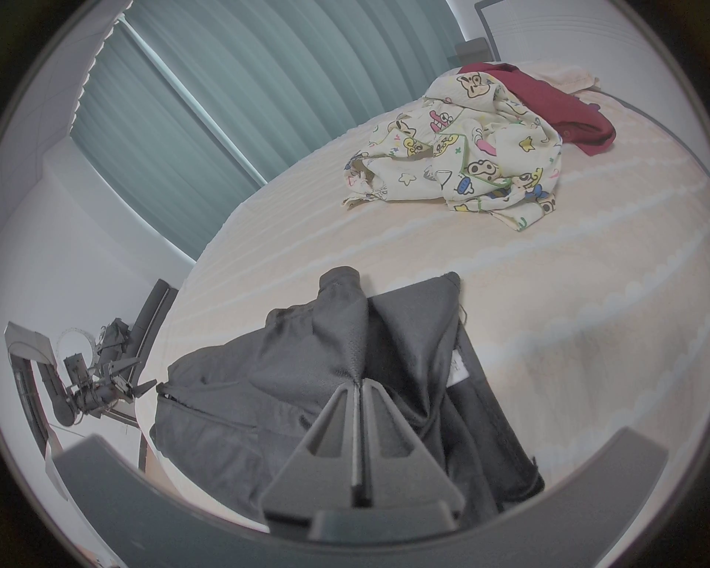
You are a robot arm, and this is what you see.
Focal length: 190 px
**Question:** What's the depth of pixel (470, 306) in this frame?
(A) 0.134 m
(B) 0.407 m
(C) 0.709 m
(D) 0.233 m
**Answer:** (A)

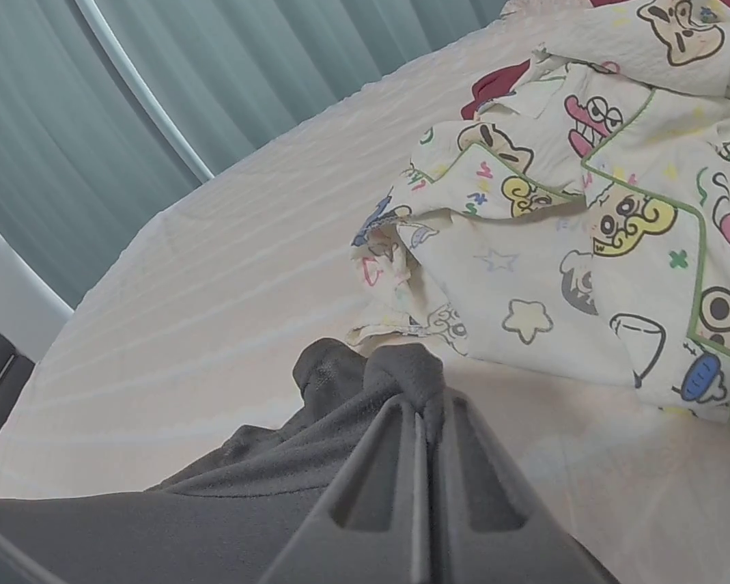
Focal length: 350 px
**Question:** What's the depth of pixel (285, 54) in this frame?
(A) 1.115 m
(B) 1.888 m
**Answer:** (A)

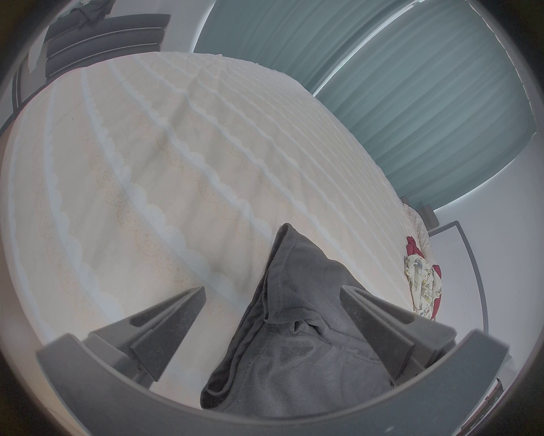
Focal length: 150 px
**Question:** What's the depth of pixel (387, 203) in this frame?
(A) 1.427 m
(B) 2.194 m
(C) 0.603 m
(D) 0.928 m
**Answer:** (C)

